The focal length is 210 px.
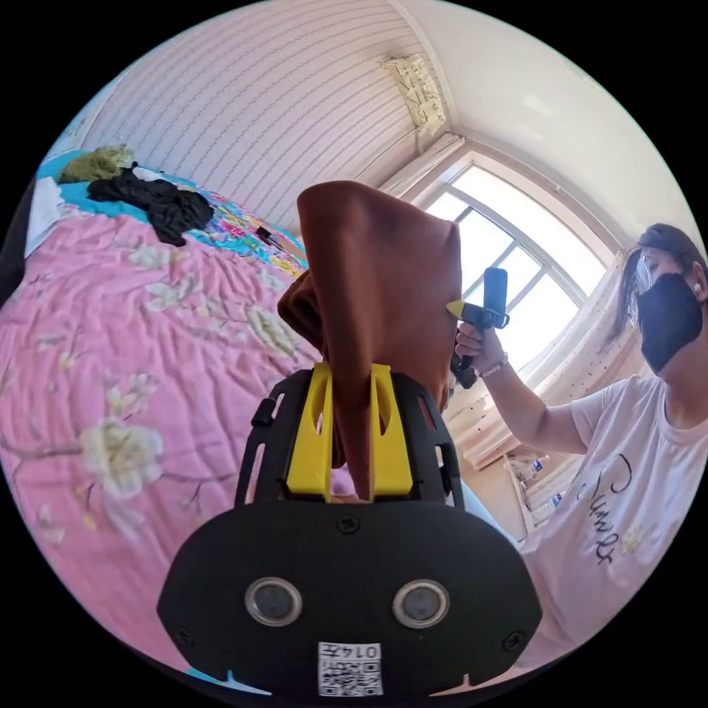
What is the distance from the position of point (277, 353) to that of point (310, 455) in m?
0.399

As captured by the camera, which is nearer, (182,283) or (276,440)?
(276,440)

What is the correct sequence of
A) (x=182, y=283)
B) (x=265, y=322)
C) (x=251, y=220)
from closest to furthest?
(x=182, y=283), (x=265, y=322), (x=251, y=220)

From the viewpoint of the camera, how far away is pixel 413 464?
67mm

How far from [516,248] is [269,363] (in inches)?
89.25

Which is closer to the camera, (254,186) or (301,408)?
(301,408)

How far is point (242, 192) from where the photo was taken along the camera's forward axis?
45.44 inches

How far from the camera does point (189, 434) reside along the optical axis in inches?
7.32

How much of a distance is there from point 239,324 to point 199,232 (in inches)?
18.77

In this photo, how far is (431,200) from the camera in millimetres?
1724

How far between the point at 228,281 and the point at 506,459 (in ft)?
6.527

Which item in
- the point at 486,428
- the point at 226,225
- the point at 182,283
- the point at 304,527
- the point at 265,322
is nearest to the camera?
the point at 304,527

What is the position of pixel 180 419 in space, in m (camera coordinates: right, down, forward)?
(-0.211, 0.068, 0.188)

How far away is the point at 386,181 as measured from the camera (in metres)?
1.657

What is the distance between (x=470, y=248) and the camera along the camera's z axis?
1.655 meters

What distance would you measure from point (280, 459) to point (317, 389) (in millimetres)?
40

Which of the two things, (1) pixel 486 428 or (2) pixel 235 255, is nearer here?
(2) pixel 235 255

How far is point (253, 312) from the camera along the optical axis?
467mm

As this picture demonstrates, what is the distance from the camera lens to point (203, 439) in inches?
7.74

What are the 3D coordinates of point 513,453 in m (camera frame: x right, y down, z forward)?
(1.275, 0.752, 1.318)

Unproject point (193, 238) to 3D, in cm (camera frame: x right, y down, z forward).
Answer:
(-50.0, -37.5, 44.5)

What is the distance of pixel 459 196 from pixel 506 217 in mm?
533

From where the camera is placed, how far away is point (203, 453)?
0.184 m
